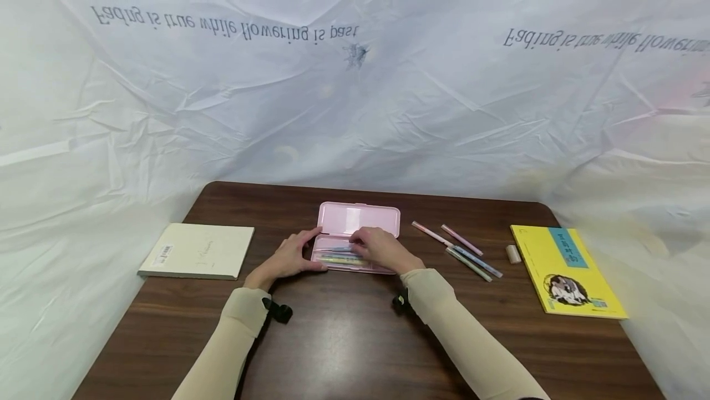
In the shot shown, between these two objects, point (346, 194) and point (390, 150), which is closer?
point (390, 150)

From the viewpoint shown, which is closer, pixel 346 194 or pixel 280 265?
pixel 280 265

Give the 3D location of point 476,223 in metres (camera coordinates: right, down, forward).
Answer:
(0.329, 0.077, 0.690)

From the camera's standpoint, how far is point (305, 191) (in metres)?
0.77

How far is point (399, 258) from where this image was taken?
496 mm

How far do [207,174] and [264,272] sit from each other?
1.274ft

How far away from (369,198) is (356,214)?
0.13 m

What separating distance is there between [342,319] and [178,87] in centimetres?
57.6

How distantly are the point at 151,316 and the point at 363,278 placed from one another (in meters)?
0.42

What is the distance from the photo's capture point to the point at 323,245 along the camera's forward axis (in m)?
0.61

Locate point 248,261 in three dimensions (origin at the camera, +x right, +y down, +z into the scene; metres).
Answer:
(-0.239, 0.158, 0.580)

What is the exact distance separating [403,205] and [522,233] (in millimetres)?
311

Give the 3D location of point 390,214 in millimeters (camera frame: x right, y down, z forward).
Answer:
(88, 45, 629)

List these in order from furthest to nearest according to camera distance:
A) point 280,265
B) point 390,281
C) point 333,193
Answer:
point 333,193, point 390,281, point 280,265

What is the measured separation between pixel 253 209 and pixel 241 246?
0.13m

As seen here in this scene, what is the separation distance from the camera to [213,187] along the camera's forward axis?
0.73 m

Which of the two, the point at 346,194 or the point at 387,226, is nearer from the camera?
the point at 387,226

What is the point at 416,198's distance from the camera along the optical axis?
0.77 meters

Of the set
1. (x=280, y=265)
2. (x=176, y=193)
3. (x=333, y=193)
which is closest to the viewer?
(x=280, y=265)

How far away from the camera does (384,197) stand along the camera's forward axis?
761 mm

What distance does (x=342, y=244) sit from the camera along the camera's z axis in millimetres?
616

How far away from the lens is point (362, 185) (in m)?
0.71

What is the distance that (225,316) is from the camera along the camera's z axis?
44.4 centimetres
